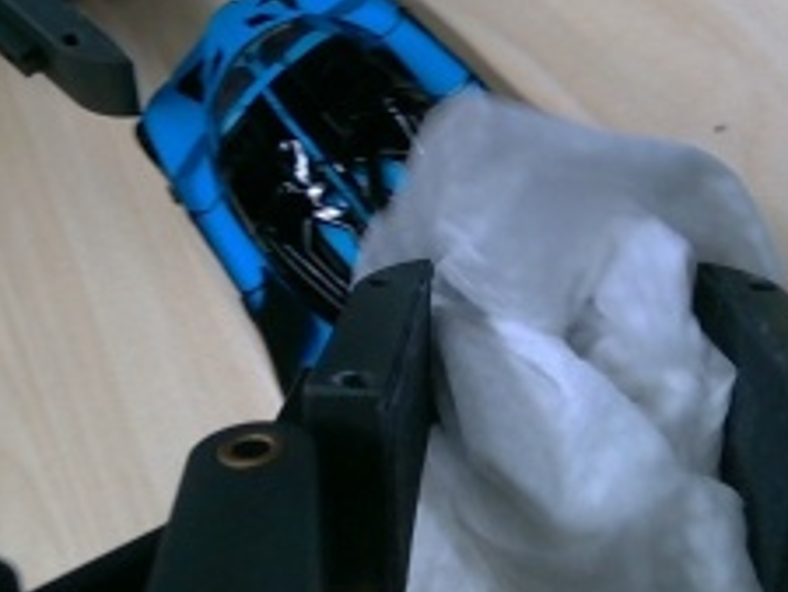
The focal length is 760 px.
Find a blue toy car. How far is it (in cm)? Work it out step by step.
Pixel: (302, 89)
Opposite edges: (214, 253), (398, 5)
Size in pixels = sqrt((398 - 214)**2 + (253 - 5)**2) = 309 px
True size ~ 6.9 cm
Distance = focal length * true size / size in pixels = 760 * 6.9 / 309 = 17.0 cm
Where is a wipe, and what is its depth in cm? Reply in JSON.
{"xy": [583, 576], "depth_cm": 8.0}
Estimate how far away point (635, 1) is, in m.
0.164
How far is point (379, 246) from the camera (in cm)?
12.6
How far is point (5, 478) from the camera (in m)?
0.185
